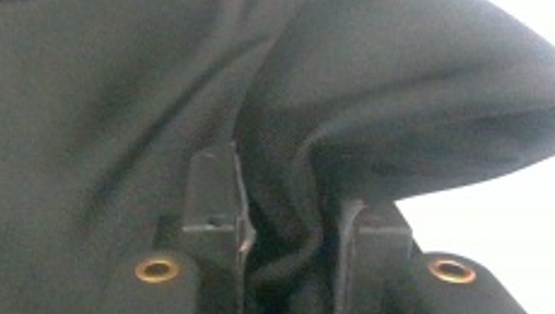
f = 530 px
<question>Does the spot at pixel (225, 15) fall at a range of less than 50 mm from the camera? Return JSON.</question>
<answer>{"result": false}</answer>
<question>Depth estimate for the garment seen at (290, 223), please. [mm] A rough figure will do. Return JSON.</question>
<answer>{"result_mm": 93}</answer>
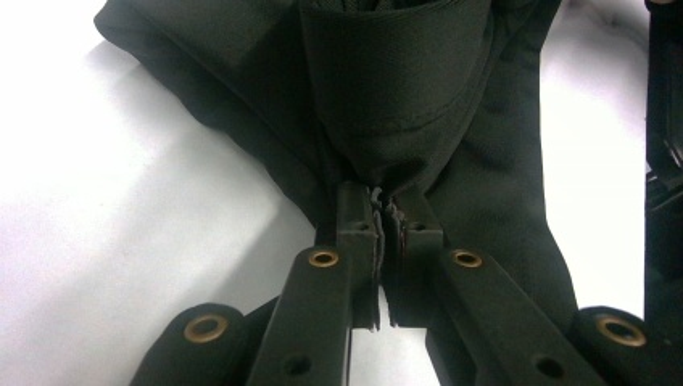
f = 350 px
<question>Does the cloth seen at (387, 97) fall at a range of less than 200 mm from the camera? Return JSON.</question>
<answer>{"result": true}</answer>
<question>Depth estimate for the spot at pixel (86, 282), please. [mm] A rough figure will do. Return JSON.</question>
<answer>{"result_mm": 88}</answer>
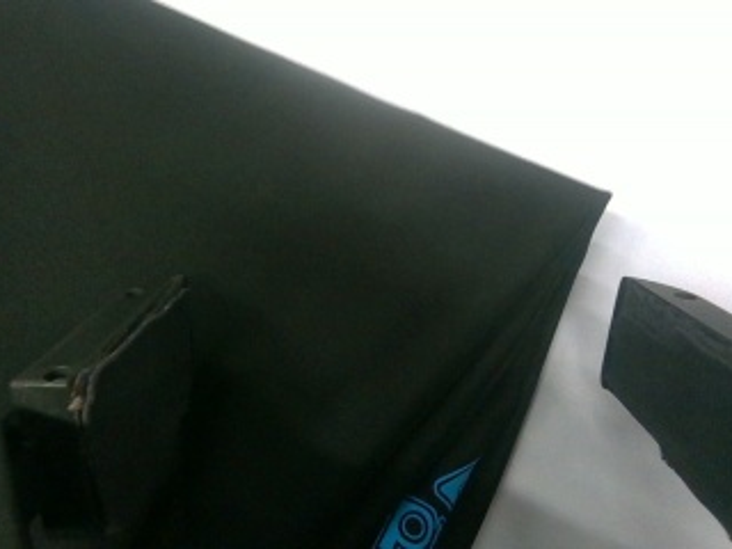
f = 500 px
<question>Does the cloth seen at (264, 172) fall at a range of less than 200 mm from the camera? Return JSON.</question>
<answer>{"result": true}</answer>
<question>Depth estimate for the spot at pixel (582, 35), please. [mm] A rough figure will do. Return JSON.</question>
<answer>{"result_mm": 145}</answer>
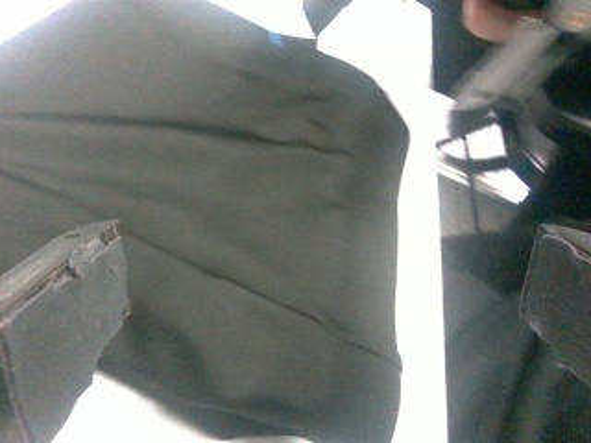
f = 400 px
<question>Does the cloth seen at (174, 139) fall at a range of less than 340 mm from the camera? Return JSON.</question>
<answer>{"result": true}</answer>
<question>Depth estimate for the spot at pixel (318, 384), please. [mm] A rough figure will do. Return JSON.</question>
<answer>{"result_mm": 148}</answer>
